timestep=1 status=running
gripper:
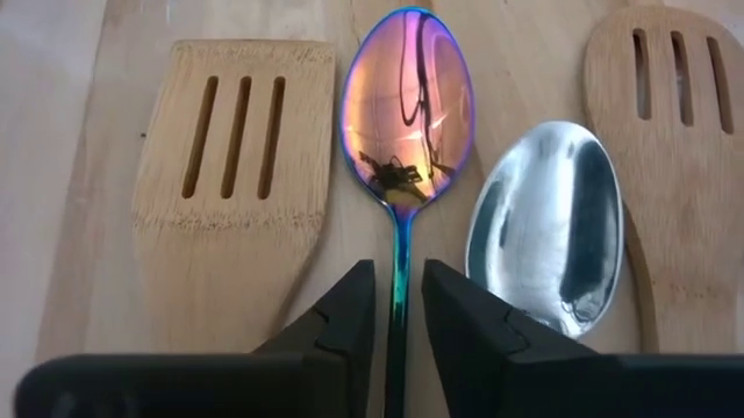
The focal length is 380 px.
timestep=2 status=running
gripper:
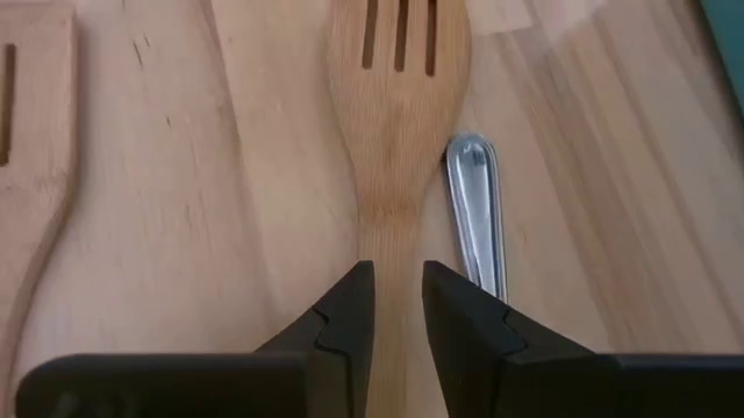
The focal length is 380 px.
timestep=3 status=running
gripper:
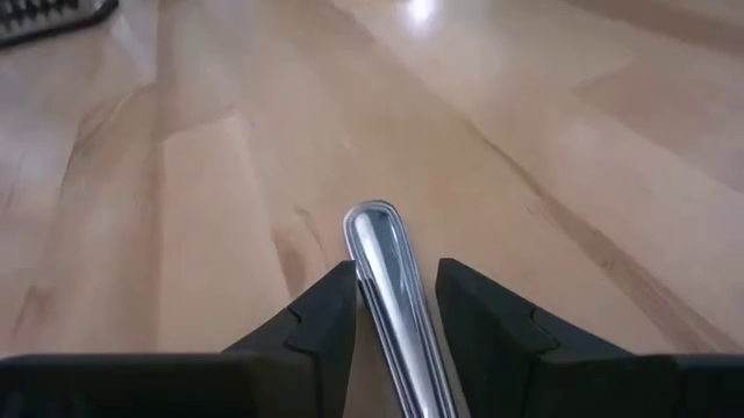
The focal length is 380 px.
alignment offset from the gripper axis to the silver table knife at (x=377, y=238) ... 0.3 inches left / 0.4 inches up.
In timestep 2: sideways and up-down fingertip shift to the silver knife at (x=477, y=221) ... 1.1 inches right / 0.2 inches up.
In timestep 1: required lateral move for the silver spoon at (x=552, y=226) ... Right.
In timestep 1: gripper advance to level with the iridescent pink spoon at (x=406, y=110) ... 1.0 inches.
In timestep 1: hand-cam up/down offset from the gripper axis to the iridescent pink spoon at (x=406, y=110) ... 1.7 inches up.
